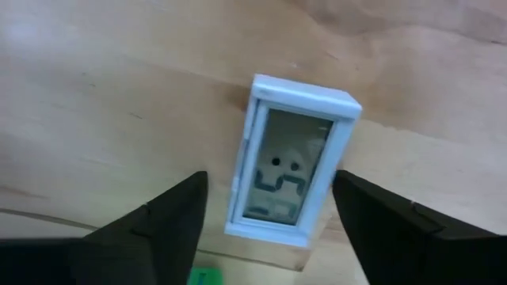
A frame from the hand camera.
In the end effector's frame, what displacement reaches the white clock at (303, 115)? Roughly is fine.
That's 6 mm right, 35 mm up and 15 mm back.
